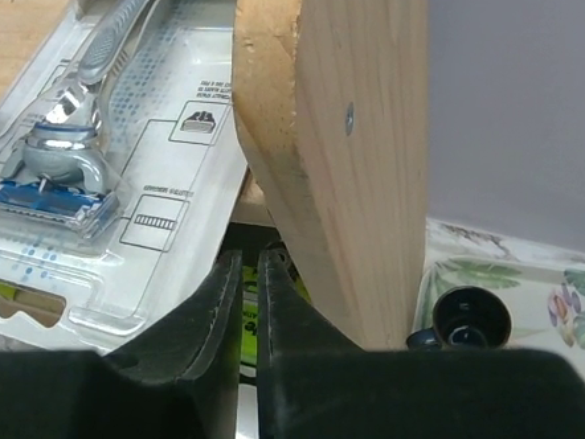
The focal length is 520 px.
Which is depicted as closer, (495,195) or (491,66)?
(491,66)

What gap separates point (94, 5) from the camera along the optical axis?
197 mm

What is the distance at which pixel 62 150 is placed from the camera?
148 mm

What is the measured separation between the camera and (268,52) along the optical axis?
0.104m

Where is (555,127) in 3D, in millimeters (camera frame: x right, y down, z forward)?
(216, -76, 430)

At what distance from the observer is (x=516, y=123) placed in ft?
1.450

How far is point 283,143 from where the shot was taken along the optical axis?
112 mm

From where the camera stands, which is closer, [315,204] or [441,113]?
[315,204]

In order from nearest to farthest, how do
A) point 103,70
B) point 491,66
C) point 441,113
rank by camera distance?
point 103,70, point 491,66, point 441,113

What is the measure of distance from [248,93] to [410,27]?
6.62 inches

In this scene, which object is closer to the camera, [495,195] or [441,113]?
[441,113]

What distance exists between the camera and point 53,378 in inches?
1.42

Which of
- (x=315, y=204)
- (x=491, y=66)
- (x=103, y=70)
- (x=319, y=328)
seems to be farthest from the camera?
(x=491, y=66)

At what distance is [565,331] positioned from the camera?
1.664ft

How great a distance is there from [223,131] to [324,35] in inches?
1.76

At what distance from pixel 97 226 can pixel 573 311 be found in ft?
1.653

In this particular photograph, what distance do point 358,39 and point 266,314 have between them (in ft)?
0.298

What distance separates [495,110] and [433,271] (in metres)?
0.193

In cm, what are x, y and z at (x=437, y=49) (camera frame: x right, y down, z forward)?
(11.5, -13.5, 41.0)

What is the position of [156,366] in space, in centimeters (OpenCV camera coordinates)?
(-1.9, 2.0, 7.2)

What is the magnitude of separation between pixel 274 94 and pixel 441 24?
1.077 ft

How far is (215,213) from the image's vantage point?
139 millimetres

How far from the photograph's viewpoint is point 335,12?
0.412 feet
